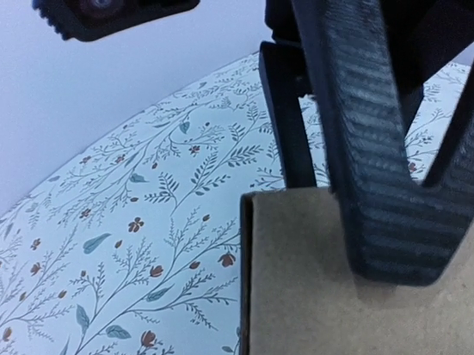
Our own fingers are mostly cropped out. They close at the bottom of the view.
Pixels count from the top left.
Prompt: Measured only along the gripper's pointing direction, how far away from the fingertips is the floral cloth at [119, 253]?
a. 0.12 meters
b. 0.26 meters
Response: a

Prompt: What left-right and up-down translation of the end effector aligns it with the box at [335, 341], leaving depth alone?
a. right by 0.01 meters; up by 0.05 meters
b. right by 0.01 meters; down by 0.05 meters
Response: a

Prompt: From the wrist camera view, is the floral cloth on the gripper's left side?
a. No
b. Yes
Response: b

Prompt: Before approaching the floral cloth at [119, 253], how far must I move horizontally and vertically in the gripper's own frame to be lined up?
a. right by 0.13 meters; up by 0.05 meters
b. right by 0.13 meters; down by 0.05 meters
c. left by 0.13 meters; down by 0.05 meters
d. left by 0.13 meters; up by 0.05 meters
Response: c

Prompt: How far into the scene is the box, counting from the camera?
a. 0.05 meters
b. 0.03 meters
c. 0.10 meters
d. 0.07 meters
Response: a

